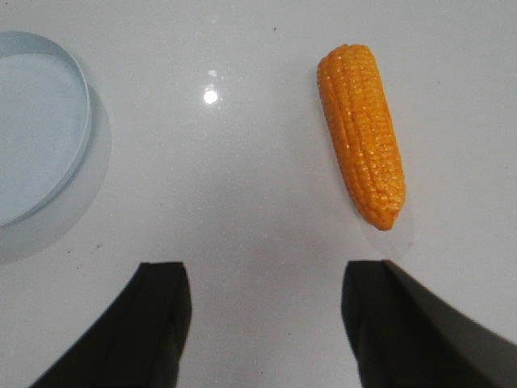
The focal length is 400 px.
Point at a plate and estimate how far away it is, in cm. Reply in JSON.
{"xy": [44, 88], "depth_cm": 35.7}
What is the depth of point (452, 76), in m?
0.32
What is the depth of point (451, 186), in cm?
29.3
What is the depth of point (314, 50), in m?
0.34
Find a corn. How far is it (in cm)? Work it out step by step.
Location: (358, 116)
Edge pixels: (339, 46), (388, 228)
Apparent span = sqrt((388 - 339)^2 + (228 - 46)^2) = 188 px
Actual span: about 13.4 cm
Depth = focal length * actual span / apparent span = 400 * 13.4 / 188 = 28.5 cm
